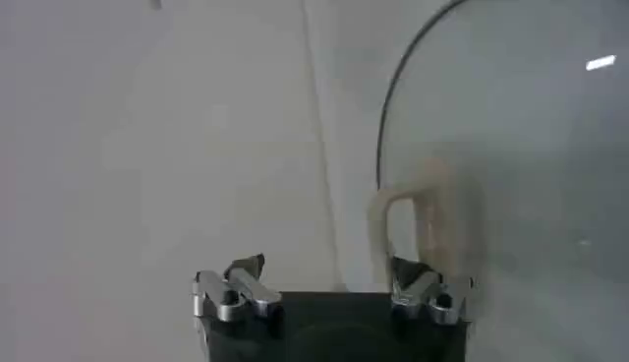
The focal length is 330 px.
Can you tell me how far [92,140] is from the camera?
1.602ft

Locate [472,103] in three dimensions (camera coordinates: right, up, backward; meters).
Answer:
(0.098, 0.047, -0.197)

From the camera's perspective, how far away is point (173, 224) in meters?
0.53

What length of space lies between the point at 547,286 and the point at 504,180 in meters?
0.06

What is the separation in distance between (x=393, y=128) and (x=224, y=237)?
0.36 m

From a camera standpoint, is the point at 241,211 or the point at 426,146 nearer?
the point at 426,146

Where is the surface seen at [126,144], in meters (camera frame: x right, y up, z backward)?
(-0.288, 0.058, -0.499)

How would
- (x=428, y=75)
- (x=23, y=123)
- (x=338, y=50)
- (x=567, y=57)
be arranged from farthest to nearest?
(x=23, y=123)
(x=338, y=50)
(x=428, y=75)
(x=567, y=57)

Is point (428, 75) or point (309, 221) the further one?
point (309, 221)

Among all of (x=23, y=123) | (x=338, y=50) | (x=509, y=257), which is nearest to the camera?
(x=509, y=257)

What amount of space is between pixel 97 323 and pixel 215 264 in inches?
8.11

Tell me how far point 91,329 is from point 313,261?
0.38 meters

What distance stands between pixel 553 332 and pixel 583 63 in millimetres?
137

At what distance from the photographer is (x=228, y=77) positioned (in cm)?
52.3

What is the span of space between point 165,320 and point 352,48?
51.6 centimetres

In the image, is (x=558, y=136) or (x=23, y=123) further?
(x=23, y=123)

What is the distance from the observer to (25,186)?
1.562ft

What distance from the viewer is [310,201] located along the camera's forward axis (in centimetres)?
57.9

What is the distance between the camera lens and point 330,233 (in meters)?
0.60

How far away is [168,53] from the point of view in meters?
0.50

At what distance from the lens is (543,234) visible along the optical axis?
0.17 meters

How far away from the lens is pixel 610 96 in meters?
0.13

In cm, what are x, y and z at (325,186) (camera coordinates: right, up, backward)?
(2.4, -0.9, -58.5)
